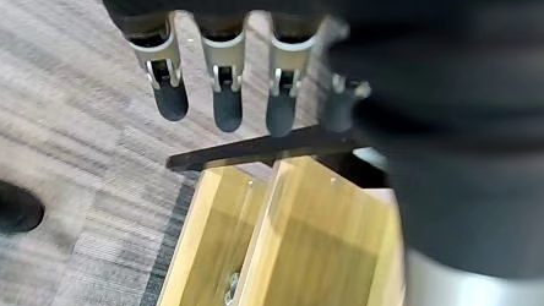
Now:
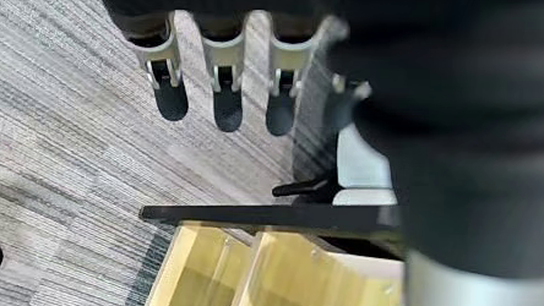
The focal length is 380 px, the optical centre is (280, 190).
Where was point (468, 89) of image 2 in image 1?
on the gripper
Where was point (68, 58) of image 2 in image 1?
[86, 17]
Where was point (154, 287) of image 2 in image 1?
[184, 228]
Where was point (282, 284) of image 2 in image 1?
[302, 209]
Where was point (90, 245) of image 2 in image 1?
[123, 194]
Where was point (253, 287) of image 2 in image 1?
[273, 212]
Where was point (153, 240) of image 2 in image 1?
[181, 189]
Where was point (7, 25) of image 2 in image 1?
out of view
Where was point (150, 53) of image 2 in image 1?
on the gripper
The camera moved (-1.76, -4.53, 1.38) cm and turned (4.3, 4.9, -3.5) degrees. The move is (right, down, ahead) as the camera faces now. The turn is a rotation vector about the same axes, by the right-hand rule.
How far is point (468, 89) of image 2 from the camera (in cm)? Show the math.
Match in image 1: it moves with the camera, so can't triangulate
Depth by eye ~ 4.2 cm
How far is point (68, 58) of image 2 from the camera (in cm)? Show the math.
Match in image 1: (86, 17)
Lens distortion: small
With the camera's turn undone = (86, 17) rotated by (-4.3, -4.9, 3.5) degrees = (61, 31)
Parallax in y = 31 - 58 = -27 px
Pixels from centre = 31 - 190 = -159 px
Depth = (focal length * move down - pixels from centre * move ahead) / parallax = (380 * (-4.53) - (-159) * 1.38) / (-27) = (-1721.4 - (-219.42)) / (-27) = -1501.98 / (-27) = 55.6 cm
